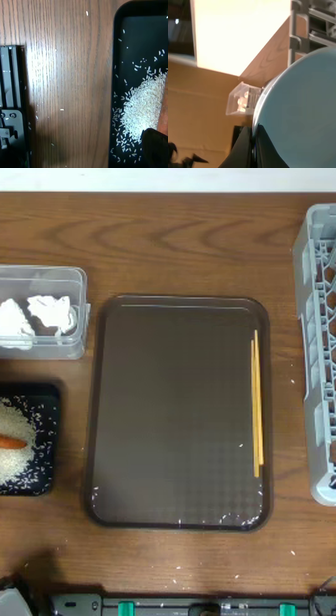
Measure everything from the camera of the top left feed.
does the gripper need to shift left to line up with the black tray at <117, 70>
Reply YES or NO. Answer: NO
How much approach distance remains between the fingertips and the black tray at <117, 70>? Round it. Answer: roughly 16 centimeters
